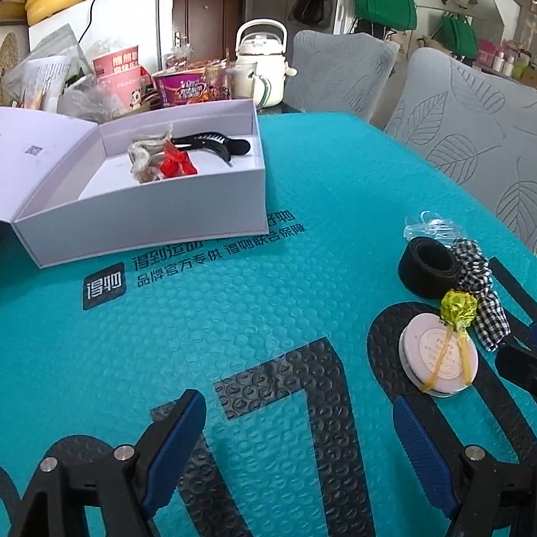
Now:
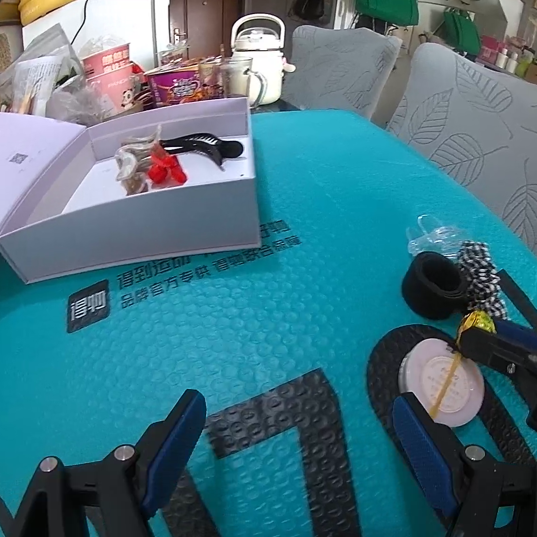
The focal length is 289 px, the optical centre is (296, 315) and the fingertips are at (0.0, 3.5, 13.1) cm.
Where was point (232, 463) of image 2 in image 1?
[244, 423]
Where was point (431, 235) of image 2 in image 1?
[427, 225]
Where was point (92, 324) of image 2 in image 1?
[109, 301]
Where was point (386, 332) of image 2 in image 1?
[385, 308]
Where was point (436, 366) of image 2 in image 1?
[431, 337]
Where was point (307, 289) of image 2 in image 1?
[311, 270]
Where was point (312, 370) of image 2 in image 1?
[317, 339]
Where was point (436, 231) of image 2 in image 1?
[431, 222]
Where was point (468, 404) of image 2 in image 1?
[464, 371]
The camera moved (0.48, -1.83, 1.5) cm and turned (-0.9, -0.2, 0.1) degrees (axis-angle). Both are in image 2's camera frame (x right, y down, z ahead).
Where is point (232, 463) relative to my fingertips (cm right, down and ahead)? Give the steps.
Same point in image 1: (244, 423)
Lens distortion: too large to triangulate
Depth ≈ 12.4 cm
Right of the camera ≈ -3.1 cm
Down from the camera ≈ 7.1 cm
From the fingertips = (right, down, depth) - fingertips = (-3.1, 7.1, 12.4) - (0.0, 3.5, 13.1) = (-3.1, 3.6, -0.7) cm
Between the fingers? no
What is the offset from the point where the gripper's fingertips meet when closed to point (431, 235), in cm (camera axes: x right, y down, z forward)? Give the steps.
Same point in image 1: (427, 225)
Lens distortion: too large to triangulate
Depth ≈ 20.1 cm
Right of the camera ≈ 10.6 cm
Down from the camera ≈ -6.2 cm
From the fingertips = (right, down, depth) - fingertips = (10.6, -6.2, 20.1) - (0.0, 3.5, 13.1) = (10.6, -9.7, 7.0) cm
Between the fingers? no
